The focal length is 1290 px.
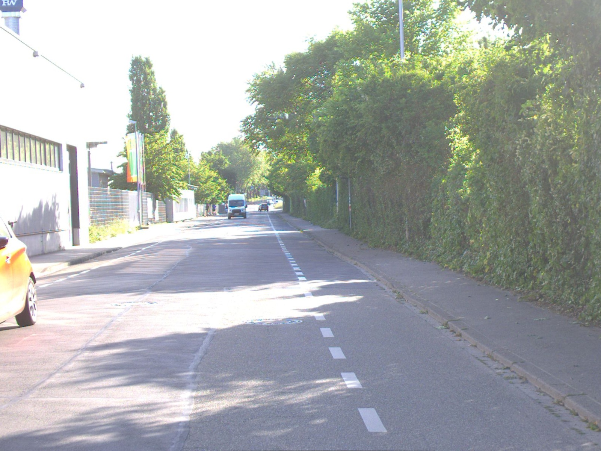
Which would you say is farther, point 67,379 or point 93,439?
point 67,379

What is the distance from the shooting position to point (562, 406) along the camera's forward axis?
9.80m

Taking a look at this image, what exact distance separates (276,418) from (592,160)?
6.89 m

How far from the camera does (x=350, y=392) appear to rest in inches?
411

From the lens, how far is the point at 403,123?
3135 cm

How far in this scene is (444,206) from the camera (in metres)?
30.1

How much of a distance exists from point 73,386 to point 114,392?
1.87 ft

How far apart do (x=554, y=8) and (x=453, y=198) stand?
16098mm

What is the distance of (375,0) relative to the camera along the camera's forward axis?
119ft

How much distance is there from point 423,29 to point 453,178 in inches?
297

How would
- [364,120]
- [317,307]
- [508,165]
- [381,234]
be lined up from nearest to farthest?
[317,307] → [508,165] → [364,120] → [381,234]

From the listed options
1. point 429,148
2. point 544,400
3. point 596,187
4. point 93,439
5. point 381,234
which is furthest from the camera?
point 381,234

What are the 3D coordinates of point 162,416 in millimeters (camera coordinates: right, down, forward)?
(-985, 1349, 9195)

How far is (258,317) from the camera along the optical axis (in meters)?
17.1

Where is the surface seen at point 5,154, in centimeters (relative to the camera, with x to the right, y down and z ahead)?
(-896, -215, 3921)

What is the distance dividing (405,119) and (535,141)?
13.9 meters

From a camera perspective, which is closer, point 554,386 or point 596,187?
point 554,386

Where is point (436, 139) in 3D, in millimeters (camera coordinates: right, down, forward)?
(3236, -2020, 30555)

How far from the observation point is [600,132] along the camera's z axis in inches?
542

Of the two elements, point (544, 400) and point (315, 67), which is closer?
point (544, 400)

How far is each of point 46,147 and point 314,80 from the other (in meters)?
17.1

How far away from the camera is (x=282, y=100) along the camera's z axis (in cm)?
5898

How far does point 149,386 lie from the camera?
10.7 m
